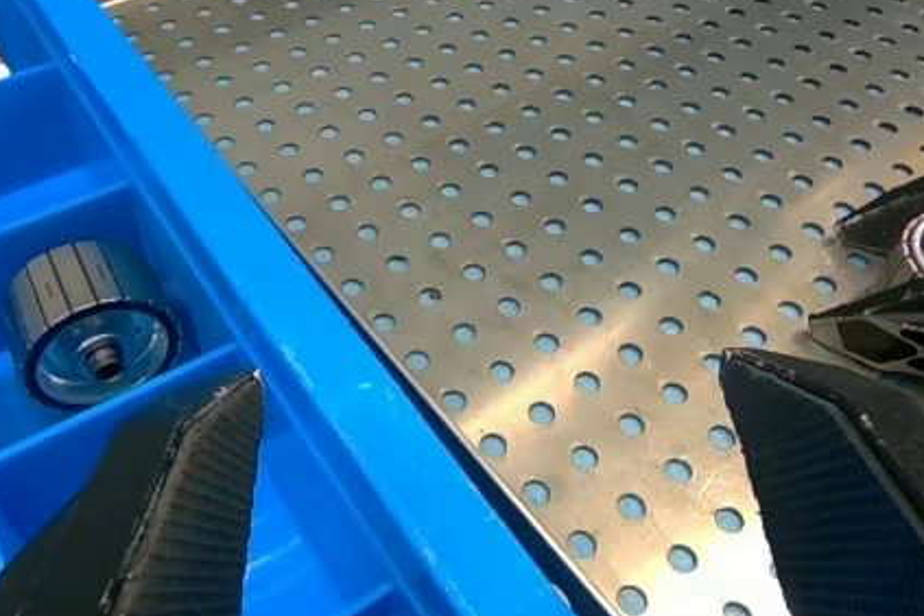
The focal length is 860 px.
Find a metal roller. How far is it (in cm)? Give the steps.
Pixel: (92, 328)
Opposite edges: (14, 354), (161, 286)
Apparent size = √((161 - 14)² + (354 - 286)²) = 162 px
Real size ≈ 3.2 cm
Distance from the camera = focal length · real size / apparent size = 860 · 3.2 / 162 = 17.0 cm
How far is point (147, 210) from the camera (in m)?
0.182
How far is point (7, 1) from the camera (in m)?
0.236
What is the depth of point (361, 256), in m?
0.244
